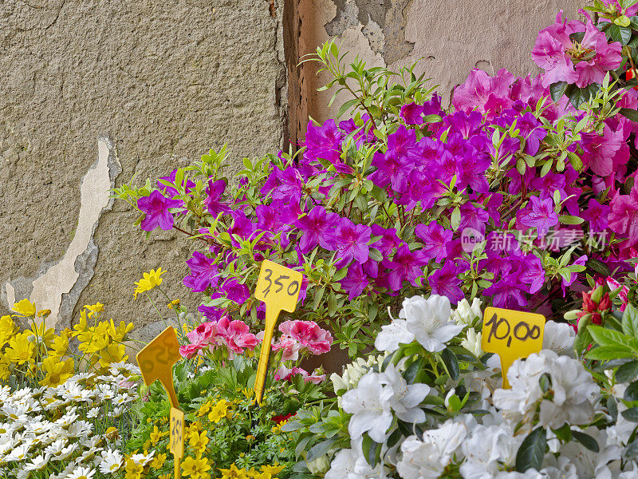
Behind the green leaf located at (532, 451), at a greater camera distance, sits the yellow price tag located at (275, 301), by 0.298m.
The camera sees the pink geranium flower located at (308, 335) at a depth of 1.095m.
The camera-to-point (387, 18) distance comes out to 1.428m.
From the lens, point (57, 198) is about 1.502m away.
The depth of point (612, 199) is 1.169m.
